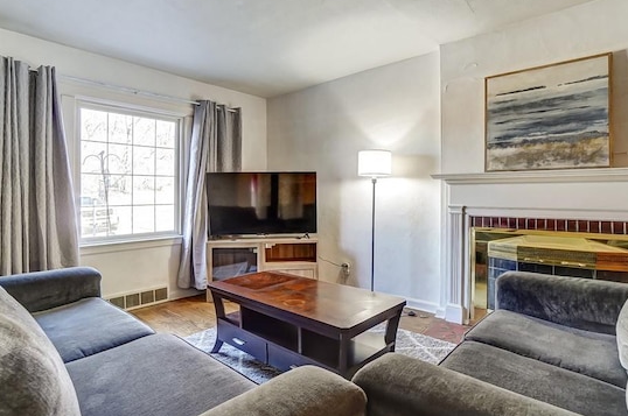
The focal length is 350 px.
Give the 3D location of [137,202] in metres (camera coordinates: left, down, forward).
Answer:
(1.78, -0.06, 3.48)

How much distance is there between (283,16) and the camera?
8.18 ft

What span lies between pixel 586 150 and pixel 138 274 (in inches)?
150

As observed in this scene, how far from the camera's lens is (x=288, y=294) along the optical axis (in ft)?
7.21

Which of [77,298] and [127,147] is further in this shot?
[127,147]

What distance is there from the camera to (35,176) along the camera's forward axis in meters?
2.69

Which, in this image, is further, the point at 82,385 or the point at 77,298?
the point at 77,298

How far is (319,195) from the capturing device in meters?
4.11

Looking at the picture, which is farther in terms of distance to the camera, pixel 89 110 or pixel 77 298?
pixel 89 110

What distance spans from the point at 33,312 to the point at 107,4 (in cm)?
197

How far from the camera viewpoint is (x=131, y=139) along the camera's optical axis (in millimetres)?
3428

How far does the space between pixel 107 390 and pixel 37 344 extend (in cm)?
52

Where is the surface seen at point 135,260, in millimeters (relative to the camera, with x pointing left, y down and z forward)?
(1738, 514, 3382)

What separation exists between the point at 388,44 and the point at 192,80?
2095 mm

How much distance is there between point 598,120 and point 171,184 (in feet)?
12.1

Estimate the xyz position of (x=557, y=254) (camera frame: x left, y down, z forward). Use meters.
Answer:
(-1.70, 0.33, 2.47)

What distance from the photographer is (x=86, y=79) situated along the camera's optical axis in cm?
302

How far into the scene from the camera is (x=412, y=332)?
2744 mm

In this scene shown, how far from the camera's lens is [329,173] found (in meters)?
3.98

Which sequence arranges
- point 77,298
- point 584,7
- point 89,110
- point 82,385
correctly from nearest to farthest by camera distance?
1. point 82,385
2. point 77,298
3. point 584,7
4. point 89,110

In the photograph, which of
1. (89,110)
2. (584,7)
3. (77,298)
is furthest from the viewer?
(89,110)

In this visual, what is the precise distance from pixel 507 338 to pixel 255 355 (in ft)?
4.45

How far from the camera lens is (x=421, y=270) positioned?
3273mm
